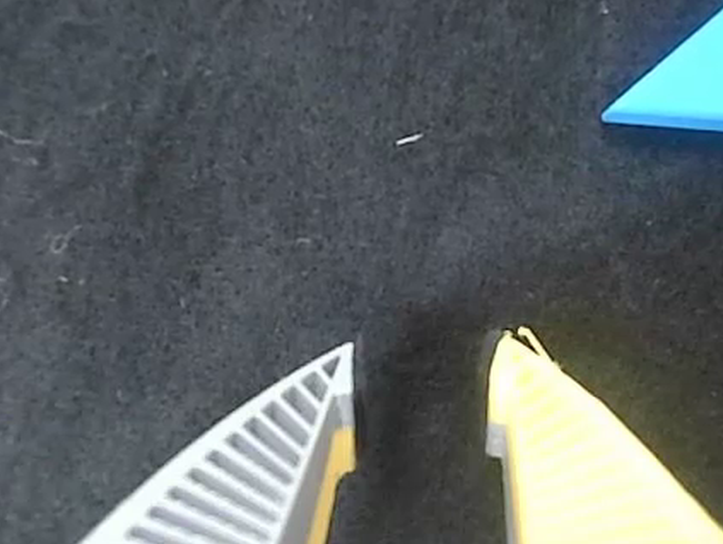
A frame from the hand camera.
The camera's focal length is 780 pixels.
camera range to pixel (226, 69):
133 millimeters
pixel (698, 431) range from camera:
134 millimeters
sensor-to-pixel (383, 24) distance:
132 millimeters
